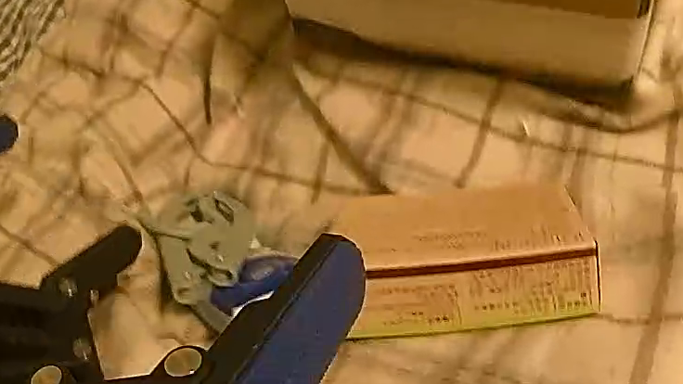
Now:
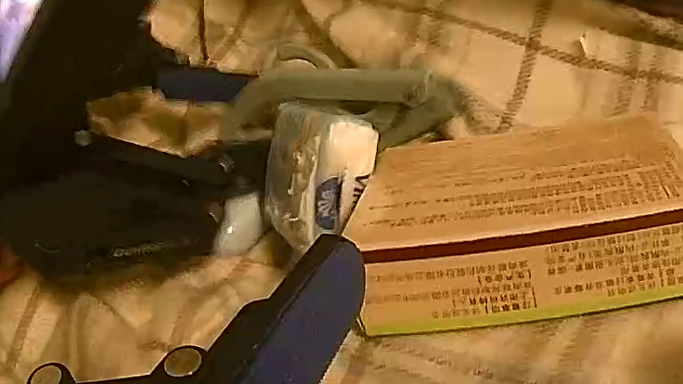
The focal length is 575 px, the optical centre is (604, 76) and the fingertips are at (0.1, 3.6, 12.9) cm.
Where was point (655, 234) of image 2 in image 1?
[549, 268]
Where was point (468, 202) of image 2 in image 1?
[412, 240]
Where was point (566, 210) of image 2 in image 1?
[484, 247]
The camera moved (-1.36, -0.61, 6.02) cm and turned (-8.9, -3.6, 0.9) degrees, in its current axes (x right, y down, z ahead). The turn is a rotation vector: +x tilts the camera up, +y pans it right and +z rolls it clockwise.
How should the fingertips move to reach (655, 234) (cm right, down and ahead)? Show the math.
Same point in image 1: (549, 268)
Lens distortion: too large to triangulate
Estimated depth ≈ 14.3 cm
Right of the camera ≈ 1.3 cm
Down from the camera ≈ 4.1 cm
From the fingertips = (right, down, depth) - fingertips = (1.3, 4.1, 14.3) - (0.1, 3.6, 12.9) = (1.2, 0.5, 1.4) cm
Between the fingers? maybe
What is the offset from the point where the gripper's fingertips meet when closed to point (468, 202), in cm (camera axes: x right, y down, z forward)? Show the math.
Same point in image 1: (412, 240)
Lens distortion: too large to triangulate
Estimated depth ≈ 15.5 cm
Right of the camera ≈ -3.8 cm
Down from the camera ≈ 3.5 cm
From the fingertips = (right, down, depth) - fingertips = (-3.8, 3.5, 15.5) - (0.1, 3.6, 12.9) = (-3.9, -0.1, 2.6) cm
Between the fingers? no
